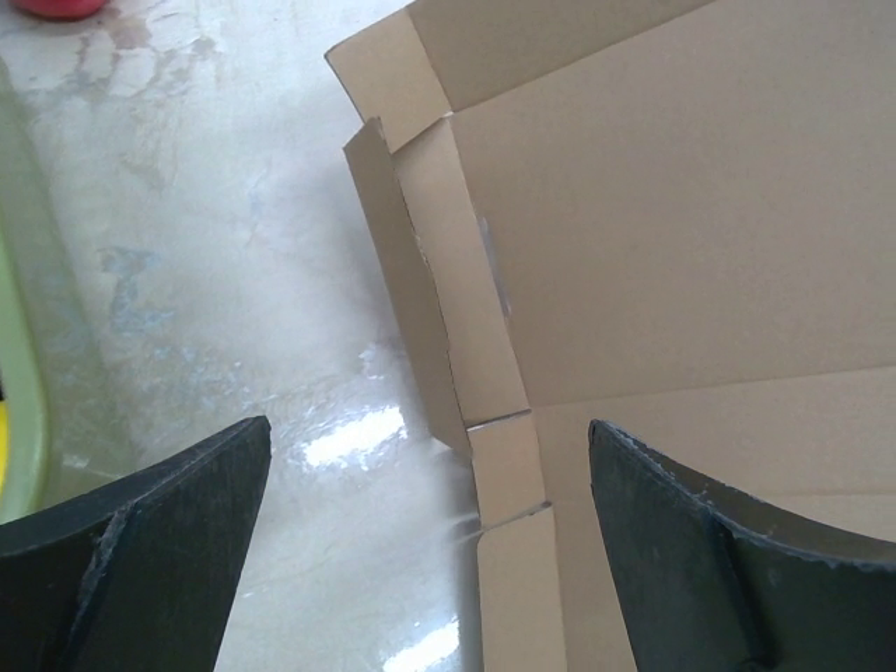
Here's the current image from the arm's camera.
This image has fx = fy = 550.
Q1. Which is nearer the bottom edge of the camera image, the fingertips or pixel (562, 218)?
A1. The fingertips.

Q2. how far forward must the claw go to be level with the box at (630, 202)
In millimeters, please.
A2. 154 millimeters.

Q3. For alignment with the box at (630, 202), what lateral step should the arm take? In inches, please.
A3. Right by 3.8 inches.

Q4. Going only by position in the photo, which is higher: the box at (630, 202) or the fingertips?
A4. The box at (630, 202).

